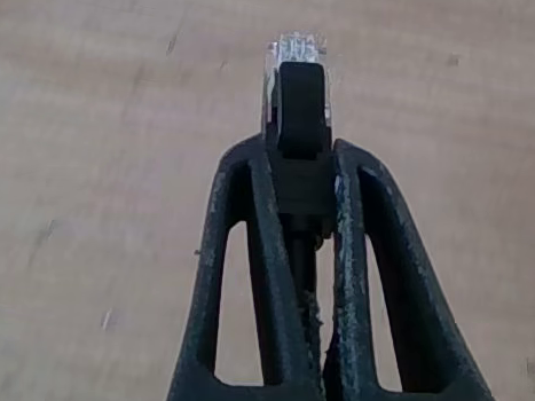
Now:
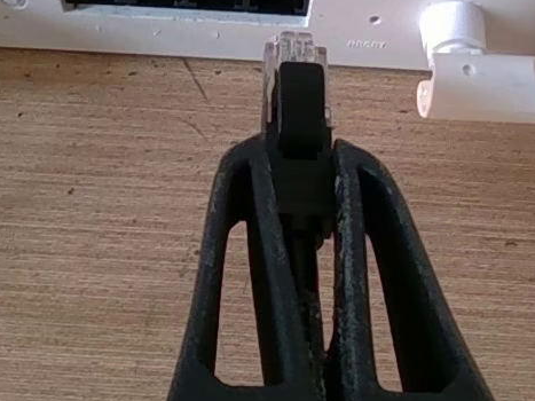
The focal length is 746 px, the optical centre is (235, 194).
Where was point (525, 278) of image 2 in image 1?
[462, 90]
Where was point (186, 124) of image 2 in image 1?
out of view
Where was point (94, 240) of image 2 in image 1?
[96, 13]
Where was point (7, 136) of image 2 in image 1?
out of view
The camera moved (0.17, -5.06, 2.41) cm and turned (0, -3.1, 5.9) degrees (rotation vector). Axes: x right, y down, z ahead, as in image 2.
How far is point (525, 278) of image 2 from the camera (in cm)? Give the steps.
Same point in image 1: (462, 90)
Lens distortion: small
Corrected for the turn = (462, 90) rotated by (0, 3.1, -5.9) degrees = (495, 63)
Disparity in y = 63 - 278 = -215 px
Pixels from centre = 63 - 194 = -131 px
Depth = (focal length * move down - pixels from centre * move ahead) / disparity = (746 * (-5.06) - (-131) * 2.41) / (-215) = (-3774.76 - (-315.71)) / (-215) = -3459.05 / (-215) = 16.1 cm
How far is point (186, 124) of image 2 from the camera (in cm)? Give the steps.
Same point in image 1: out of view, so can't triangulate
Estimated depth: about 17.3 cm
